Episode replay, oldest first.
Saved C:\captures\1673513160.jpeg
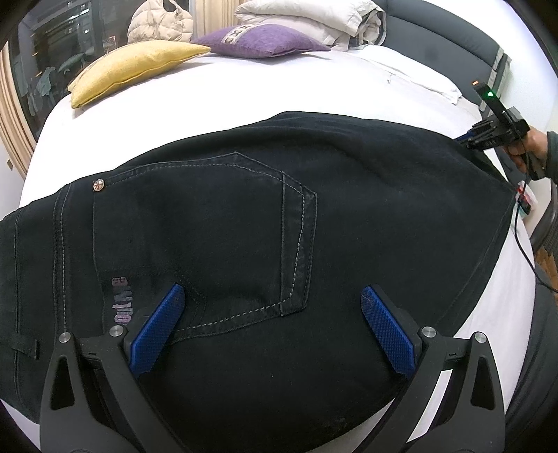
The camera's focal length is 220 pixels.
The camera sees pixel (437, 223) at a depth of 6 inches.
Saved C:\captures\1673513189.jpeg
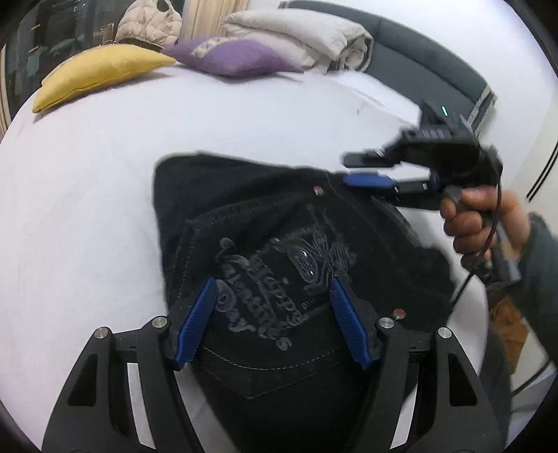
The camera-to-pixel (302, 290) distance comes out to 5 inches.
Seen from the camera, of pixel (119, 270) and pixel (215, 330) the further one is pixel (119, 270).
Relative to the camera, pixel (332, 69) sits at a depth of 38 inches.
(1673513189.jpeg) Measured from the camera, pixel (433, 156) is 4 inches away.
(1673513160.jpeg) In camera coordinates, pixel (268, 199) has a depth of 6 inches.
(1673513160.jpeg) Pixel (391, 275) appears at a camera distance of 5 inches.
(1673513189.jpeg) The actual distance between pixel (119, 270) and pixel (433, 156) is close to 10 inches.
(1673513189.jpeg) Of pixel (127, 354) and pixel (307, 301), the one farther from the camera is pixel (307, 301).
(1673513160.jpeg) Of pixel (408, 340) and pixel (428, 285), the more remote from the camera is pixel (428, 285).
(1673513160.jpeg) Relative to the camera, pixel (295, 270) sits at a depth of 5 inches.
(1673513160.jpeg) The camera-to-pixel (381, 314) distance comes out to 3 inches.
